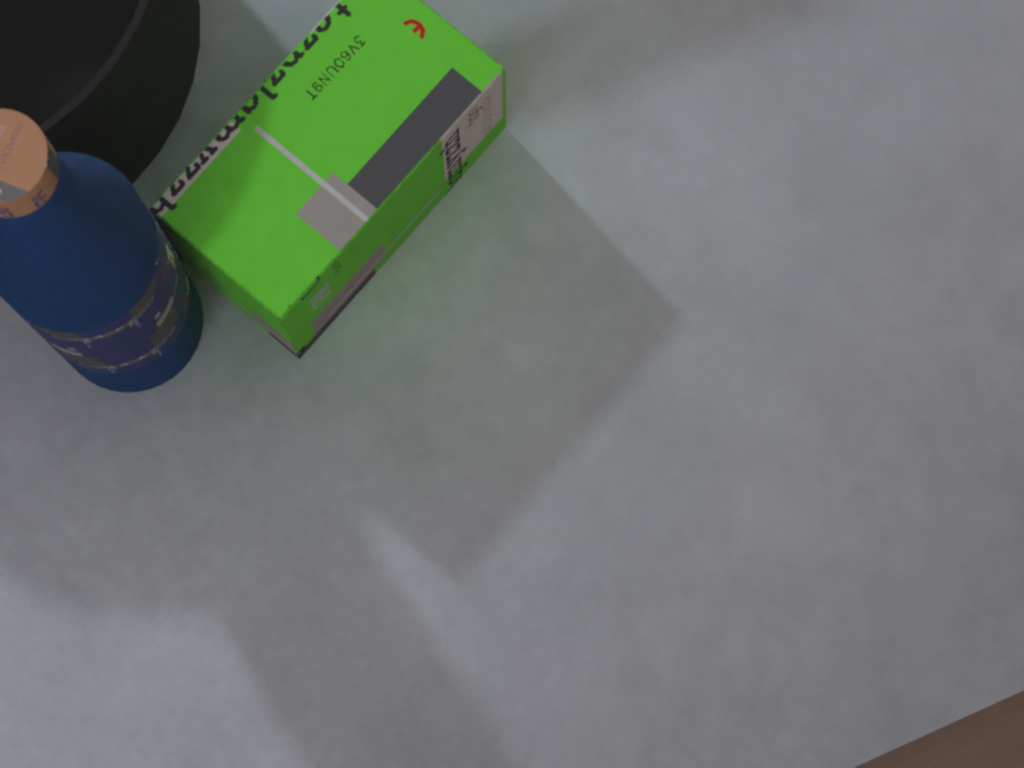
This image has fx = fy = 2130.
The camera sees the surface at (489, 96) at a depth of 83.2 cm.
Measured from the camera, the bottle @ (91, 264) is 71.9 cm away.
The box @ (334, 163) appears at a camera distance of 81.4 cm.
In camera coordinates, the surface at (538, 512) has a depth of 86.4 cm.
